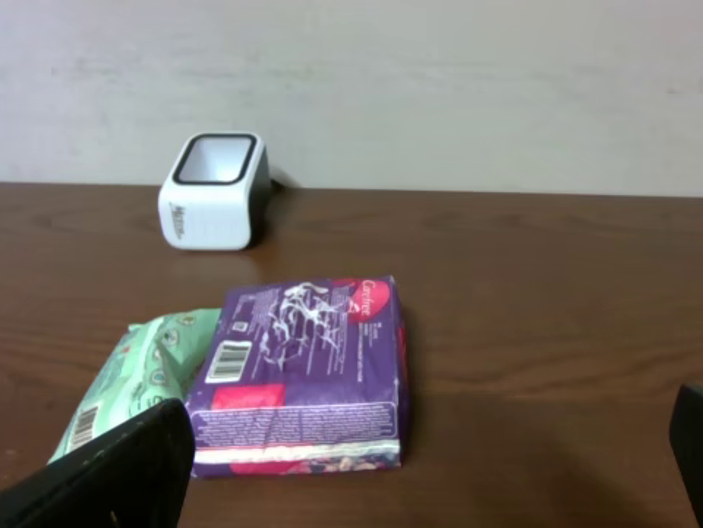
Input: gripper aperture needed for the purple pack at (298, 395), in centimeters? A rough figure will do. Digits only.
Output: 11
